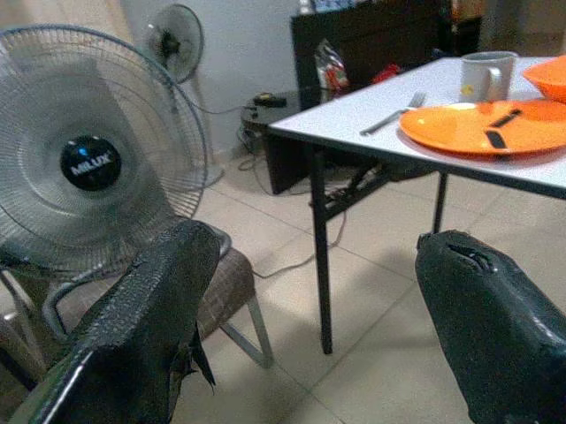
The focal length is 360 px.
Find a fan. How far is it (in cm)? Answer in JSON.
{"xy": [88, 159], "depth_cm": 61.5}
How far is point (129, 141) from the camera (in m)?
0.667
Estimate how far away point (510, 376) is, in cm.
6.3
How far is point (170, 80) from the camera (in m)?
0.696
